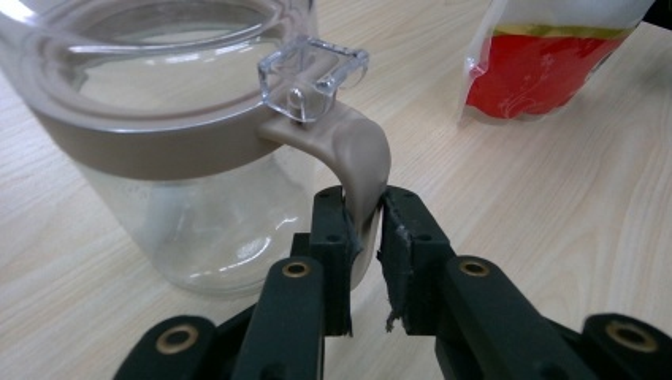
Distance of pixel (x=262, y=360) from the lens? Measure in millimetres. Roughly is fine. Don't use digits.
Forty-nine millimetres.
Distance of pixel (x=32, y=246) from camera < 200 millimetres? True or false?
True.
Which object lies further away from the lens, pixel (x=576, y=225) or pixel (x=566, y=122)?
Pixel (x=566, y=122).
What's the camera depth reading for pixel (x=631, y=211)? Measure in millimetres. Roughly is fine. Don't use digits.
One hundred eighty-eight millimetres.
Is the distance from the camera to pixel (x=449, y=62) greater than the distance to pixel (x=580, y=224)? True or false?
True.
